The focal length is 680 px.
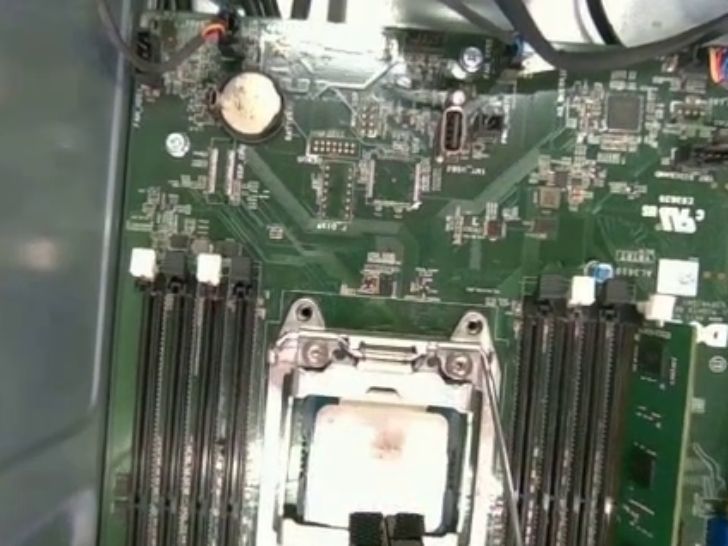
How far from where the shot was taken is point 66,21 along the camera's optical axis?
6.89 inches

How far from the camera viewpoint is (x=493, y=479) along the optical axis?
223 mm

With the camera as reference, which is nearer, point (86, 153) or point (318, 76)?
point (86, 153)

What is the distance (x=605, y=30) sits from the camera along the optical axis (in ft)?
0.752

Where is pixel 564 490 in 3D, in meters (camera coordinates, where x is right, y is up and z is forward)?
(0.065, -0.071, 0.223)

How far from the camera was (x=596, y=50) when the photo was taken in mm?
222

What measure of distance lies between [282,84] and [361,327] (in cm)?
8.4

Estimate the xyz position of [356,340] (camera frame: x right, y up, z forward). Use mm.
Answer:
(-3, -22, 219)

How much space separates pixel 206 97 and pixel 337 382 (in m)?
0.102

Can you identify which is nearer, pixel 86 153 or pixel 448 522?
pixel 86 153

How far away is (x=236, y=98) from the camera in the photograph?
218mm

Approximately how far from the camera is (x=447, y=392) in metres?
0.218

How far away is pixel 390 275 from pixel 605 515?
105mm

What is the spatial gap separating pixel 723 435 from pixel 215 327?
17.1 centimetres

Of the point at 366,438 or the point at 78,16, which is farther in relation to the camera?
the point at 366,438

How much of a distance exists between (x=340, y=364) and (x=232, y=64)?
0.343 ft

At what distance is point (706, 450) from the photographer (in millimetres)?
227

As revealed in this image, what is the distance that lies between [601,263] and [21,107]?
0.175 meters

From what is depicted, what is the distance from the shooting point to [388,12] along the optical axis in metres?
0.239

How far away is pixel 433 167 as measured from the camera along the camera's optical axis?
22.5cm

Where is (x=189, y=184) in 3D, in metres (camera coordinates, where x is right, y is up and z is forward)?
(-0.057, 0.029, 0.224)
